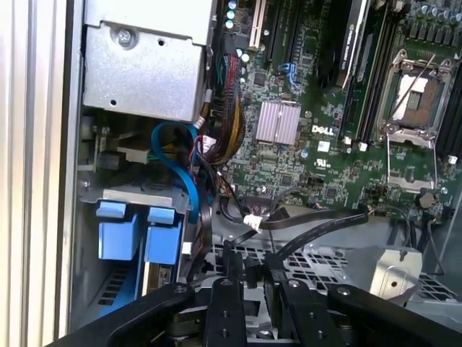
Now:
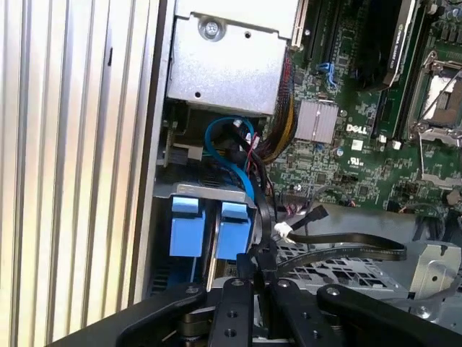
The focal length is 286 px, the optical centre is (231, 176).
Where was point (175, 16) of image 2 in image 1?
[85, 25]
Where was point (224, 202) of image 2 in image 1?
[151, 207]
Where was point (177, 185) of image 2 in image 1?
[104, 190]
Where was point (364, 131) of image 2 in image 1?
[331, 133]
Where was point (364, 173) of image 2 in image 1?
[331, 175]
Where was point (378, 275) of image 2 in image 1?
[341, 279]
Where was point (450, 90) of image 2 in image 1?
[421, 89]
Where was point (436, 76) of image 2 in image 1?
[406, 76]
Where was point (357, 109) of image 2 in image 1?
[323, 110]
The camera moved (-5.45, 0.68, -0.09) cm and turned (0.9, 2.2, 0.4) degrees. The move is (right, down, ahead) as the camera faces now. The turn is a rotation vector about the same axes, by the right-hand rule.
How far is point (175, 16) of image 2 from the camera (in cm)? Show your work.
Match in image 1: (85, 25)
Lens distortion: small
Corrected for the turn = (85, 25) rotated by (-0.9, -2.2, -0.4) degrees = (71, 29)
Shift in x = 71 - 175 = -104 px
Pixels from centre = 71 - 231 = -160 px
Depth = (focal length * move right - pixels from centre * move ahead) / shift = (286 * (-5.45) - (-160) * (-0.09)) / (-104) = (-1558.7 - 14.4) / (-104) = -1573.1 / (-104) = 15.1 cm
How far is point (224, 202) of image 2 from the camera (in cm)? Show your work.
Match in image 1: (151, 207)
Lens distortion: small
Corrected for the turn = (151, 207) rotated by (-0.9, -2.2, -0.4) degrees = (139, 213)
Shift in x = 139 - 224 = -85 px
Pixels from centre = 139 - 231 = -92 px
Depth = (focal length * move right - pixels from centre * move ahead) / shift = (286 * (-5.45) - (-92) * (-0.09)) / (-85) = (-1558.7 - 8.28) / (-85) = -1566.98 / (-85) = 18.4 cm
